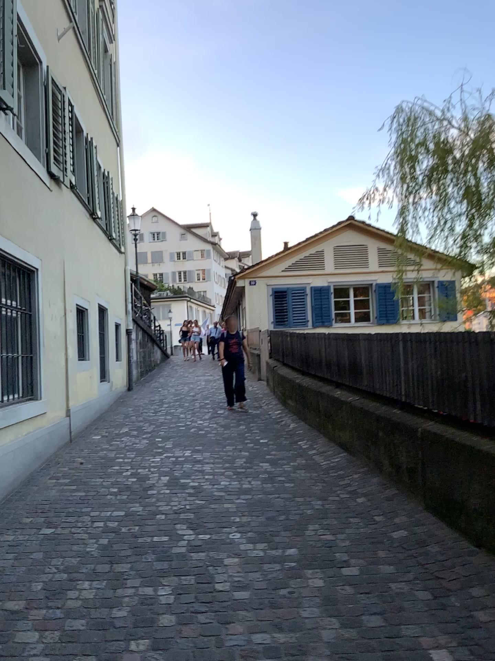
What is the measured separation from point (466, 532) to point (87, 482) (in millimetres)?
3088

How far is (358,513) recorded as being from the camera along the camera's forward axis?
13.4 feet

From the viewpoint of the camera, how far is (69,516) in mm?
3990

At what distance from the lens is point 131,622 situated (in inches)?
104

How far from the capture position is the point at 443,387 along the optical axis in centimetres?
387

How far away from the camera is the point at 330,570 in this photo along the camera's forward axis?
315 cm

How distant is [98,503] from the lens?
14.0 ft

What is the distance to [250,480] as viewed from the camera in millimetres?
4973

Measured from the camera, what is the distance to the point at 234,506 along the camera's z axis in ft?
14.0

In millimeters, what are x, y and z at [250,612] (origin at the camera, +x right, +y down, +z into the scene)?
(18, 1422, 2707)

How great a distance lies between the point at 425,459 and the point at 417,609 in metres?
1.44

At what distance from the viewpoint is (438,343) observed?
393 cm

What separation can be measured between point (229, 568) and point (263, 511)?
995 mm

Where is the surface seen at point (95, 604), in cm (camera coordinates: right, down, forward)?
(-77, 142, 279)

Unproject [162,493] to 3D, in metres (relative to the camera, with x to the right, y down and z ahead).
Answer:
(-0.70, 1.41, 4.56)
